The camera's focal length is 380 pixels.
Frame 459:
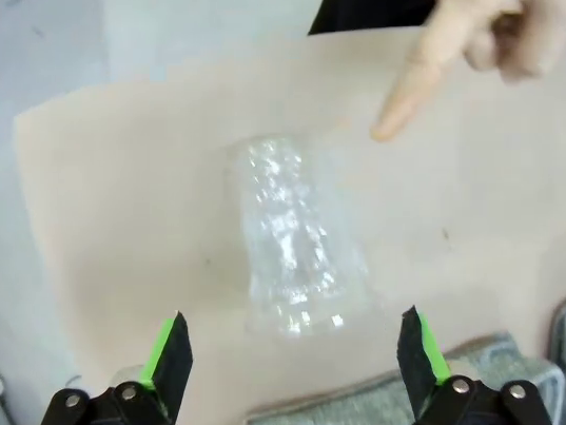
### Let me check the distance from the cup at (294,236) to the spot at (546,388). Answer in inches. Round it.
That's roughly 11 inches.

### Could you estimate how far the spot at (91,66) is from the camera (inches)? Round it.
Roughly 40 inches.

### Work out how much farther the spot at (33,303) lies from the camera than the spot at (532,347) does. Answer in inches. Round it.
29 inches more distance.

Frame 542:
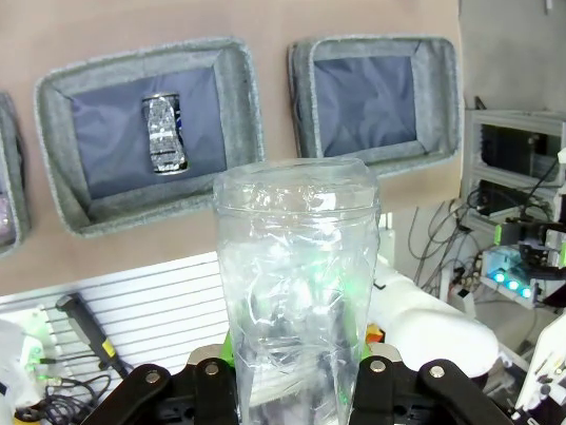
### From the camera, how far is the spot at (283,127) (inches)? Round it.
Maybe 23 inches.

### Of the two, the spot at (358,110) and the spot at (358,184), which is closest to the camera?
The spot at (358,184) sits closer.

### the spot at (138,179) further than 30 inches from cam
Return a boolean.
false

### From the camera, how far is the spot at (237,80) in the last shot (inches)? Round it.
Roughly 21 inches from the viewpoint.

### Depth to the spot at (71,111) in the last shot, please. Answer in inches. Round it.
Maybe 18 inches.

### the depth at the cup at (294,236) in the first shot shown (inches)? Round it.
The cup at (294,236) in the first shot shown sits about 11 inches away.

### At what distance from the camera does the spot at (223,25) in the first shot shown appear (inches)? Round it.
The spot at (223,25) in the first shot shown sits about 42 inches away.

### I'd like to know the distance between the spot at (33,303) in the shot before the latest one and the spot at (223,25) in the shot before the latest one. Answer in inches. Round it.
Around 43 inches.

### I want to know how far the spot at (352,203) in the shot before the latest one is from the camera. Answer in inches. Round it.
About 11 inches from the camera.

